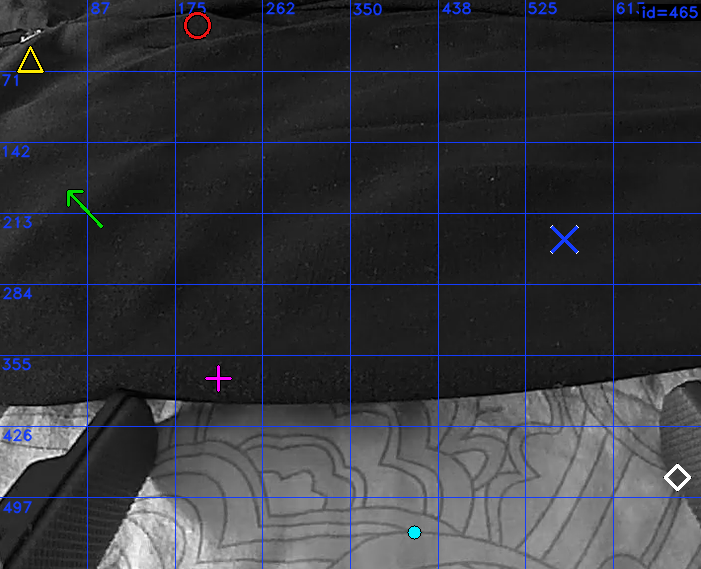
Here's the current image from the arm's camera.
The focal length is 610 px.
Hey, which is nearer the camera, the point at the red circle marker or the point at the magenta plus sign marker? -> the point at the magenta plus sign marker
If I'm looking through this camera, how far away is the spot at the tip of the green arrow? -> 16.3 cm
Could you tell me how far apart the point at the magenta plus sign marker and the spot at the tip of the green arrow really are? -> 8.4 cm
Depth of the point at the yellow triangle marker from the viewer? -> 22.5 cm
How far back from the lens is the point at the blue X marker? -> 14.1 cm
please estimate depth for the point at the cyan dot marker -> 10.1 cm
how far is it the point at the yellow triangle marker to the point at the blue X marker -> 22.7 cm
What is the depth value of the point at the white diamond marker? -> 9.7 cm
